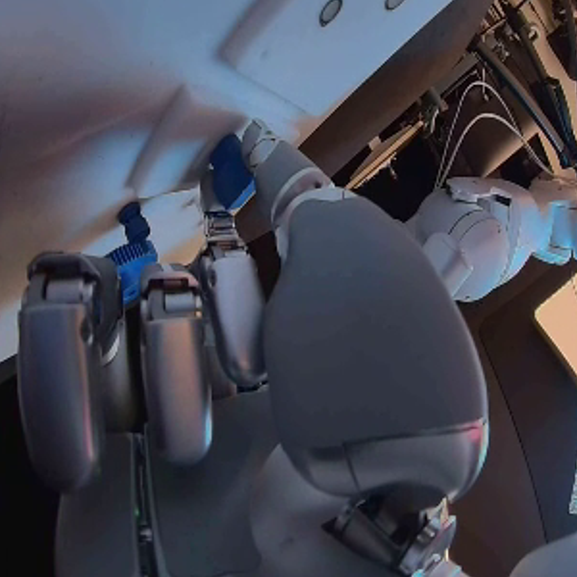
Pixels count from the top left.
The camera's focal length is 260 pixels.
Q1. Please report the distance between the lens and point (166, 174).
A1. Depth: 10.9 cm.

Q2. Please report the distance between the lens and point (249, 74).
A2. Depth: 8.8 cm.

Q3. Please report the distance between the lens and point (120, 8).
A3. Depth: 3.9 cm.

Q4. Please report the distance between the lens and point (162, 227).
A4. Depth: 17.6 cm.

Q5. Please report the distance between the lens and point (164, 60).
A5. Depth: 6.2 cm.

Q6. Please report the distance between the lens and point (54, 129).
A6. Depth: 5.1 cm.

